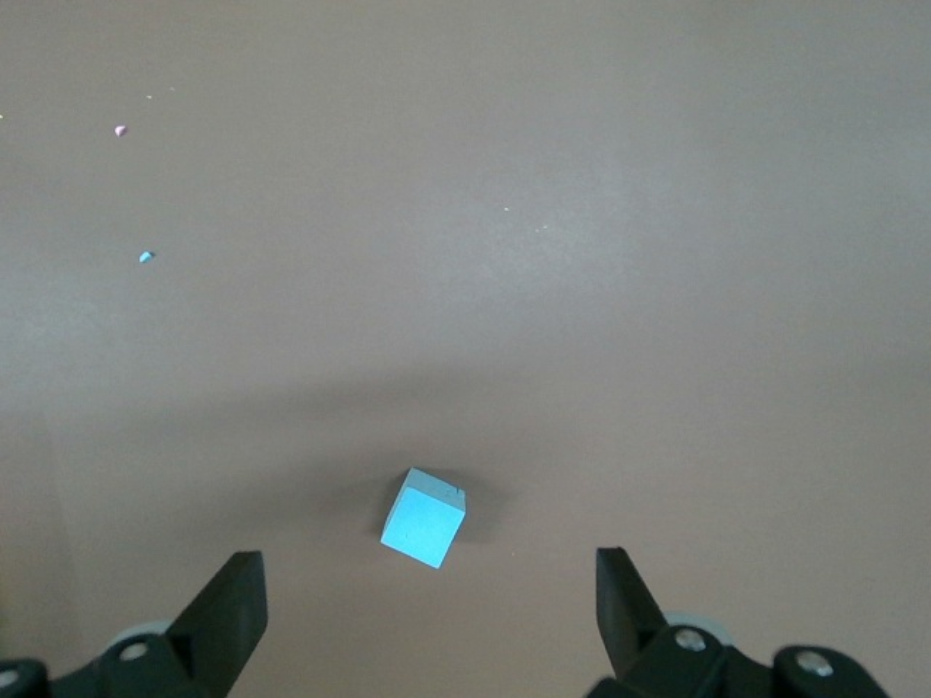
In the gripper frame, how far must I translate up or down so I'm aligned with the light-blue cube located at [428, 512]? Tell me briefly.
Shift 123 millimetres down.

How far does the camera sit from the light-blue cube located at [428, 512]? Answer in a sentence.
From the viewpoint of this photo, the light-blue cube located at [428, 512] is 502 millimetres away.

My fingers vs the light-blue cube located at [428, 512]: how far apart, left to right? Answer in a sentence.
The lateral offset of the light-blue cube located at [428, 512] from the gripper fingertips is 22 millimetres to the left.

